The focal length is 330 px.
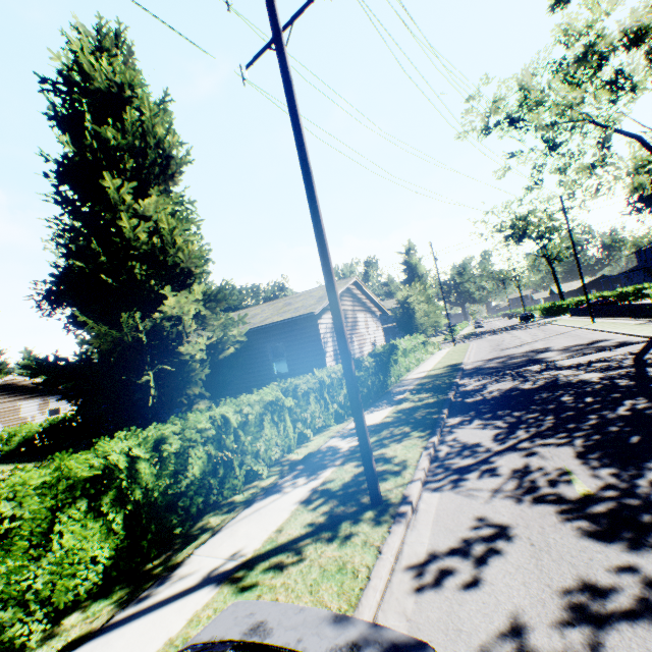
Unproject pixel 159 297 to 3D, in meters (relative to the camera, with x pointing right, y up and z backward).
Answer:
(-7.16, 1.20, -14.02)

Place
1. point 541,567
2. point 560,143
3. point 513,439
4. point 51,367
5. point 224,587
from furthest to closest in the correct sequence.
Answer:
point 560,143
point 51,367
point 513,439
point 224,587
point 541,567

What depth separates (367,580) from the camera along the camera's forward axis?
12.6 feet

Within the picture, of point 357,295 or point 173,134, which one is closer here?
point 173,134

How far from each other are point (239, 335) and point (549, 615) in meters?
13.6

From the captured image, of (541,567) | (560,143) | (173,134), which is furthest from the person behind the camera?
(560,143)

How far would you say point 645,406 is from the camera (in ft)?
24.9

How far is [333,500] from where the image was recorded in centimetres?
601

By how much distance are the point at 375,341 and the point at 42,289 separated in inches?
1328

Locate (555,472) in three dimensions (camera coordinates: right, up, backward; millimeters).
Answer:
(3936, -2505, -5586)

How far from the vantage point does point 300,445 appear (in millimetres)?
10398

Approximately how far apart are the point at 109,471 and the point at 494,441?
7.64m

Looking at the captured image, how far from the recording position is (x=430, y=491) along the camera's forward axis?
19.2 feet

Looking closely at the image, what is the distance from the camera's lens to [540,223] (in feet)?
176

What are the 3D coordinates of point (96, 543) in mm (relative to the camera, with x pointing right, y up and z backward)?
(-3322, -3146, -4715)

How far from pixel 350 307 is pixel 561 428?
1335 cm

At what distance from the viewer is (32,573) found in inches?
159

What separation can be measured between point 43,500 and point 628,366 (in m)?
16.3

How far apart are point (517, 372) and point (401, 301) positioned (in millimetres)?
14923

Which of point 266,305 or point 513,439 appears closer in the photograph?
point 513,439

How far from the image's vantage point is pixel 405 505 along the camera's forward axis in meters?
5.31

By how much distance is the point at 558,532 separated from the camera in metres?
4.14

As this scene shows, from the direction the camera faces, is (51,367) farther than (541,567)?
Yes
